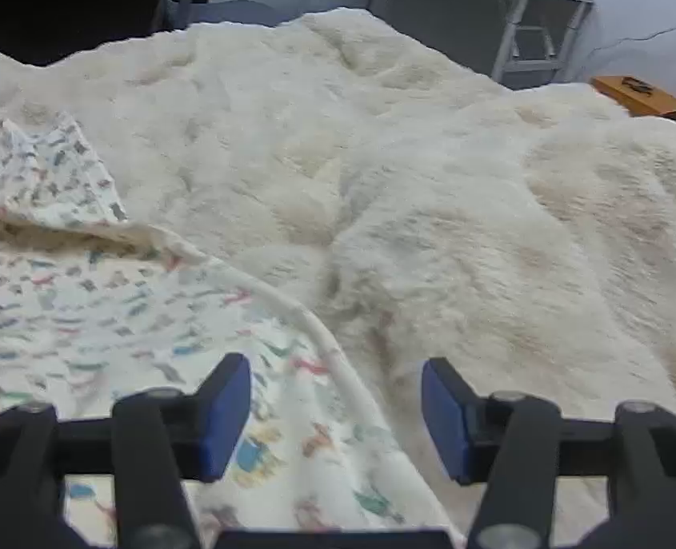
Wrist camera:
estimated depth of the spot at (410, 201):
333 millimeters.
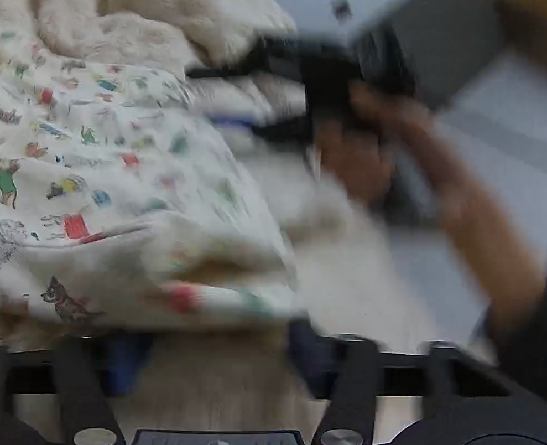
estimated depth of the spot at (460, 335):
1732 millimeters.
